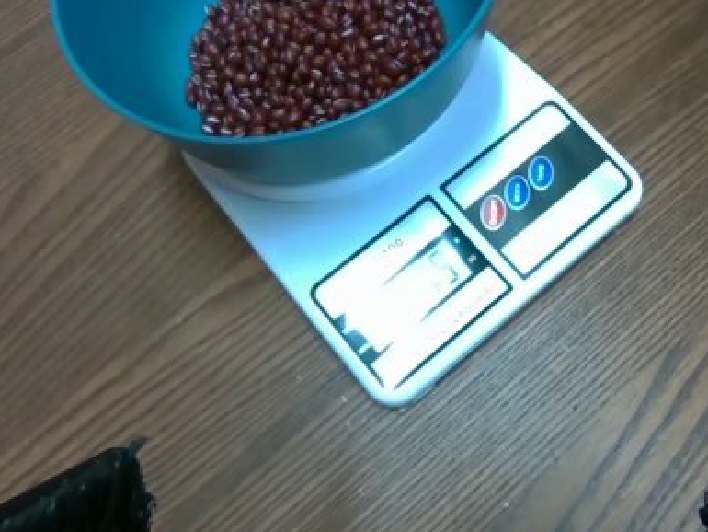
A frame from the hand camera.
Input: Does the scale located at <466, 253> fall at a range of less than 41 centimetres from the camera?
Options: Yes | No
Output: Yes
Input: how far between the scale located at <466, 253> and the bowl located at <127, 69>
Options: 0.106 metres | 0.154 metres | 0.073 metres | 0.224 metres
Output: 0.154 metres
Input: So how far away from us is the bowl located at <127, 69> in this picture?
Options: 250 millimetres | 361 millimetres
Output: 250 millimetres
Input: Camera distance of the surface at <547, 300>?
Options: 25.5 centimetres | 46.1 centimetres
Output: 25.5 centimetres
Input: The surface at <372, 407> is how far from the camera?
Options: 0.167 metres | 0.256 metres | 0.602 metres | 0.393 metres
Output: 0.256 metres
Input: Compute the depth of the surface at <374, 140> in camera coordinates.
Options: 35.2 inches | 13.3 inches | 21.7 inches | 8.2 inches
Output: 8.2 inches
